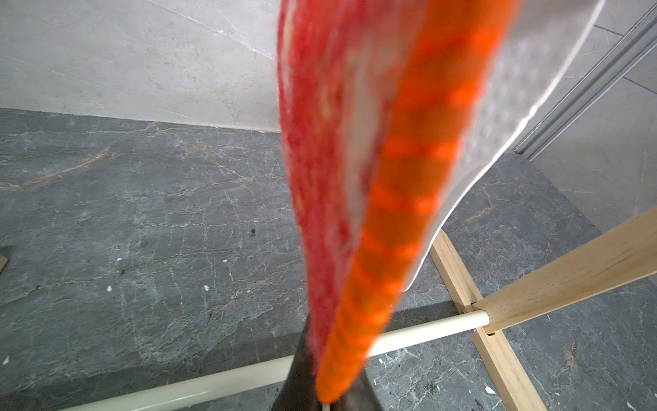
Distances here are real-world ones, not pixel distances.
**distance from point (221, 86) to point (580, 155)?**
Approximately 0.698m.

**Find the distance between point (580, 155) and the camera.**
I'd say 0.479m.

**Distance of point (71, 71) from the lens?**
The camera is 0.279m from point (71, 71).

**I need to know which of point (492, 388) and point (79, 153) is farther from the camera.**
Point (79, 153) is further.

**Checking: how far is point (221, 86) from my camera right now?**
The camera is 0.327m from point (221, 86).

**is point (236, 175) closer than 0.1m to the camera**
No

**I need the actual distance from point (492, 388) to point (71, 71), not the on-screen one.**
Looks like 0.558m.

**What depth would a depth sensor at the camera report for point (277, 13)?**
Close to 0.284m.

